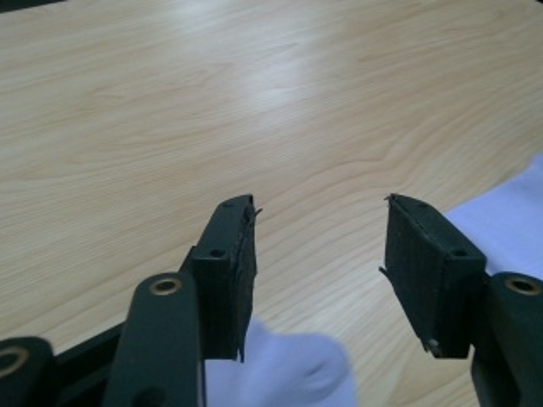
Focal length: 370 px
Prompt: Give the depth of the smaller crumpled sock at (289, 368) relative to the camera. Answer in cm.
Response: The smaller crumpled sock at (289, 368) sits about 16.7 cm away.

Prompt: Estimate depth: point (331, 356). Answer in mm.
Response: Maybe 169 mm.

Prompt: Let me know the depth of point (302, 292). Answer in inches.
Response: 8.0 in from the camera.

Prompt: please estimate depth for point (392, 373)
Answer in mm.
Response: Roughly 178 mm from the viewpoint.

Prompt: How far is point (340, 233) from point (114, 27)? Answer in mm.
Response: roughly 305 mm

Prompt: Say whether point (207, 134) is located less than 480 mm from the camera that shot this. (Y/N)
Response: Y.

